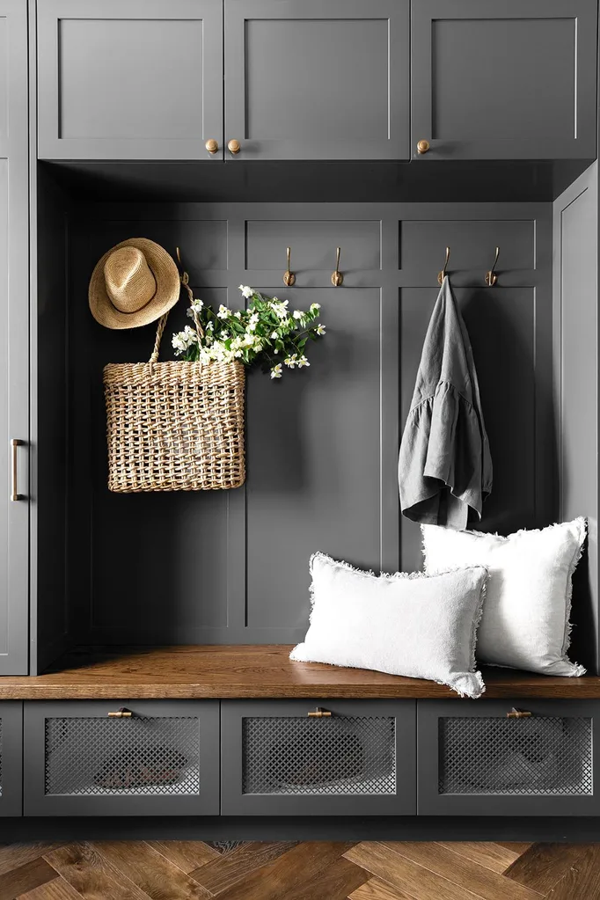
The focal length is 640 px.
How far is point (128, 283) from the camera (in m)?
2.135
